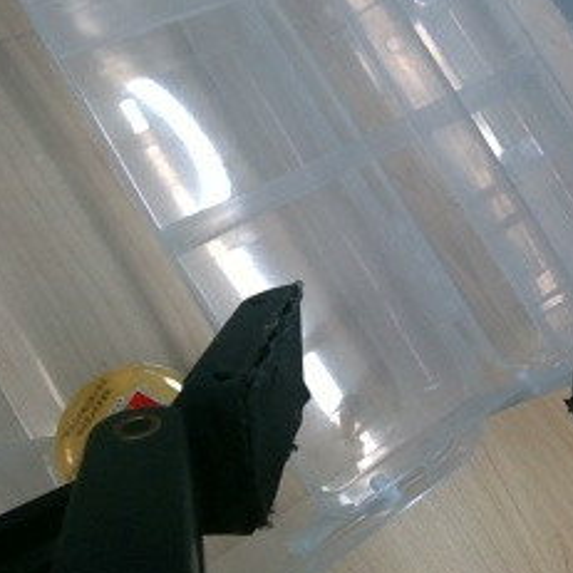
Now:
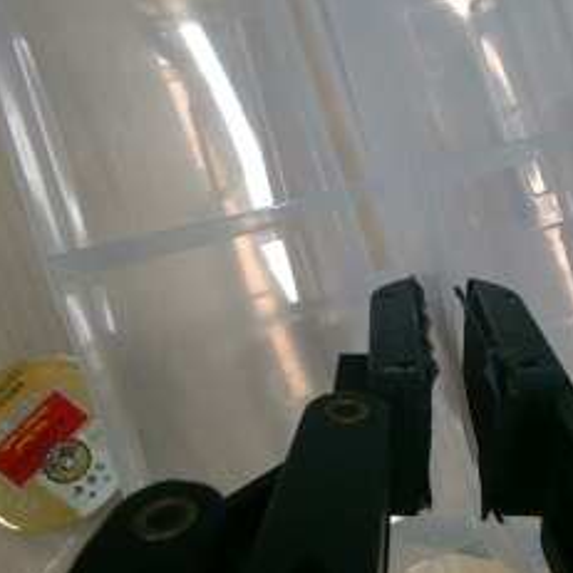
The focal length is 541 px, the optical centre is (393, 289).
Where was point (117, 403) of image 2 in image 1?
hidden
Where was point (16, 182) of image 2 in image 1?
[61, 230]
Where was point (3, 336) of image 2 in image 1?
[79, 360]
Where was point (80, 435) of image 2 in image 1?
hidden
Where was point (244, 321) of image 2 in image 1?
hidden
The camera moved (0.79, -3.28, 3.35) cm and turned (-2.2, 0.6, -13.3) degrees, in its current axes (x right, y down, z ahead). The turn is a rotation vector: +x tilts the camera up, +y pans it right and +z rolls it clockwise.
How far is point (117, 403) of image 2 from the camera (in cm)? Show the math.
Match in image 1: hidden, so can't triangulate
Depth by eye ≈ 26.6 cm
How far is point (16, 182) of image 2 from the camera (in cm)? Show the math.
Match in image 1: (61, 230)
Lens distortion: small
Without the rotation = (61, 230) rotated by (2.2, -0.6, 13.3) degrees = (76, 132)
Shift in x = 76 - 16 = 60 px
Pixels from centre = 76 - 393 = -317 px
Depth = (focal length * move right - pixels from centre * move ahead) / shift = (541 * 0.79 - (-317) * 3.35) / 60 = (427.39 - (-1061.95)) / 60 = 1489.34 / 60 = 24.8 cm
